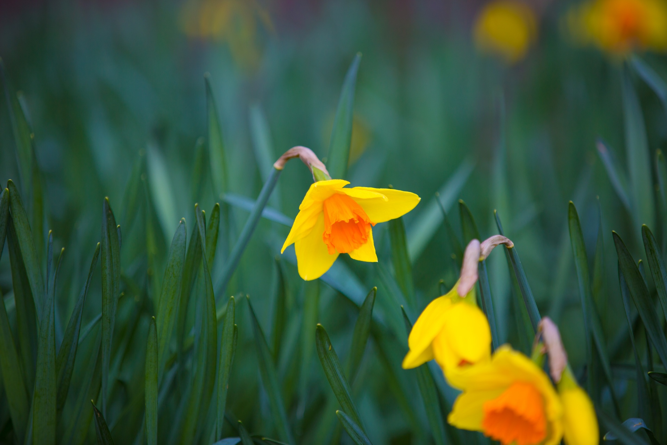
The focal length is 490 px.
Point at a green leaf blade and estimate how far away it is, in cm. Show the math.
Pixel: (73, 339)
Endpoints: (58, 410), (98, 243)
Apparent size = √((98 − 58)² + (410 − 243)²) = 172 px
True size ≈ 9.5 cm
Depth = focal length × true size ÷ apparent size = 490 × 9.5 ÷ 172 = 27.1 cm
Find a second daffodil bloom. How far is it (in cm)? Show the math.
Pixel: (455, 321)
Endpoints: (437, 363), (492, 237)
Apparent size = √((492 − 437)² + (363 − 237)²) = 137 px
True size ≈ 6.0 cm
Depth = focal length × true size ÷ apparent size = 490 × 6.0 ÷ 137 = 21.5 cm
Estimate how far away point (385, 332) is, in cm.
32.7
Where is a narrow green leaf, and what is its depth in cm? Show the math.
Pixel: (109, 288)
Endpoints: (105, 412), (107, 199)
Apparent size = √((107 − 105)² + (412 − 199)²) = 213 px
True size ≈ 11.3 cm
Depth = focal length × true size ÷ apparent size = 490 × 11.3 ÷ 213 = 26.0 cm
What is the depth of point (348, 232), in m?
0.26
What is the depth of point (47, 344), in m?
0.26
